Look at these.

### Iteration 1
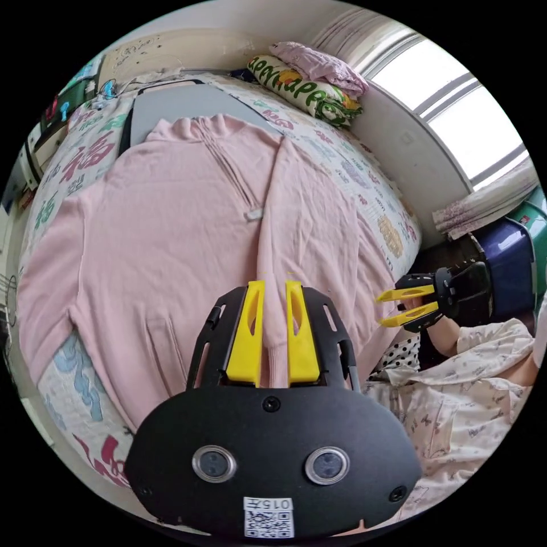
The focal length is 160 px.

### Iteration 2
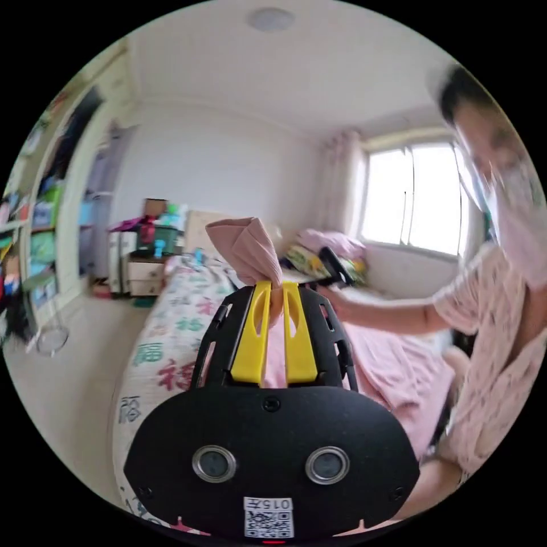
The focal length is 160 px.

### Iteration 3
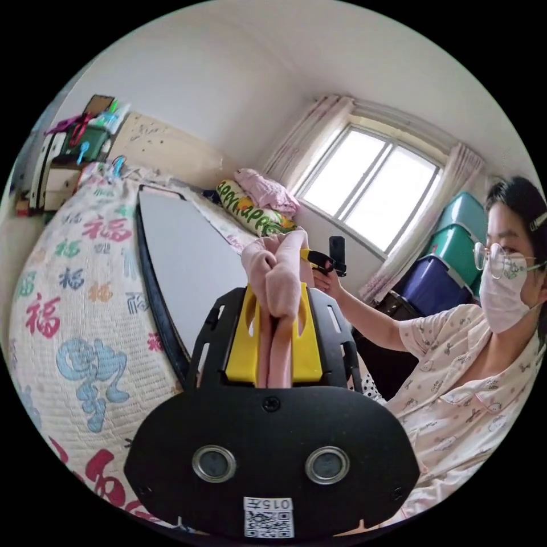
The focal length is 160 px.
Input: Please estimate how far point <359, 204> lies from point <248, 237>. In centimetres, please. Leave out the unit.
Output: 163.0
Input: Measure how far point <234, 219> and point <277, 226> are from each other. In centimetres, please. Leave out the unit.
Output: 55.0
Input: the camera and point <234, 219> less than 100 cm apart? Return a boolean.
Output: False
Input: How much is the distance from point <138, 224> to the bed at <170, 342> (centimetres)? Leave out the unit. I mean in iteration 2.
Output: 187.9
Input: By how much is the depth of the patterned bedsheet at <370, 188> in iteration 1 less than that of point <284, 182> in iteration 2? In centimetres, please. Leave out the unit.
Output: 174.8
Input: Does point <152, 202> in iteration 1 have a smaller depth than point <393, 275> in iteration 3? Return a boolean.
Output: True
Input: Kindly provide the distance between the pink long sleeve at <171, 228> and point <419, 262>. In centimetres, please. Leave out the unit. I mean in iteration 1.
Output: 128.1
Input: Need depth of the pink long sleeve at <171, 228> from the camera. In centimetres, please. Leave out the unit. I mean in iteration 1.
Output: 23.3
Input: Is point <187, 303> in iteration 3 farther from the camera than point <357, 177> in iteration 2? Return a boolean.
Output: False
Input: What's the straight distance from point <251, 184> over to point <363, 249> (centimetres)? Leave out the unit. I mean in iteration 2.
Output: 193.8
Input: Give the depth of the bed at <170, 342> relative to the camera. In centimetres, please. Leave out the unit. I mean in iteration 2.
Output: 47.8
